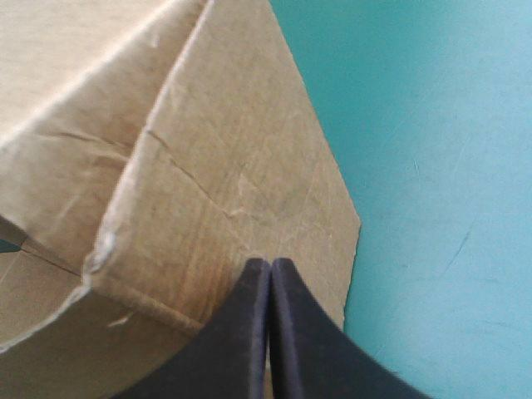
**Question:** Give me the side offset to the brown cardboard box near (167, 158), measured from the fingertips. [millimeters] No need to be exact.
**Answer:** left: 24

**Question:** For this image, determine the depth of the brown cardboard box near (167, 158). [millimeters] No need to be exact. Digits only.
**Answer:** 95

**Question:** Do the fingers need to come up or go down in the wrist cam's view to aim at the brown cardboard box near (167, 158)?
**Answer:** up

